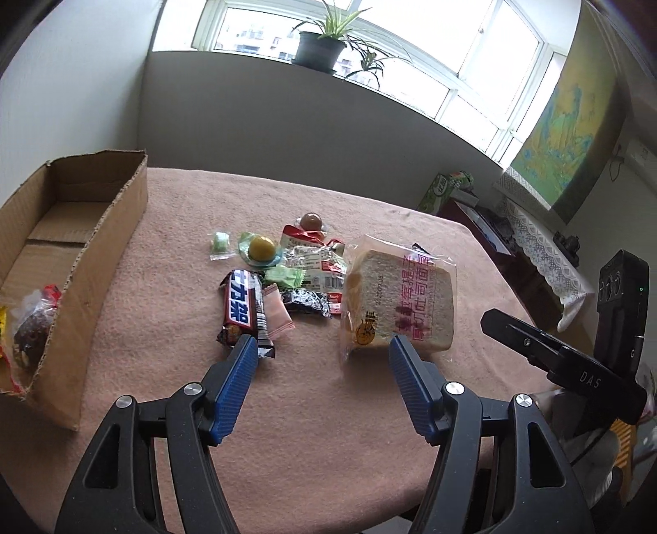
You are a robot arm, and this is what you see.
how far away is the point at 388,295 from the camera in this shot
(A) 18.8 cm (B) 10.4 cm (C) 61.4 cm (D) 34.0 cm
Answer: A
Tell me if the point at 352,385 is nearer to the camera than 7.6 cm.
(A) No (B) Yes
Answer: A
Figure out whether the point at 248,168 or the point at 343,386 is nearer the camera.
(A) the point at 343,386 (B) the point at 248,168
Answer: A
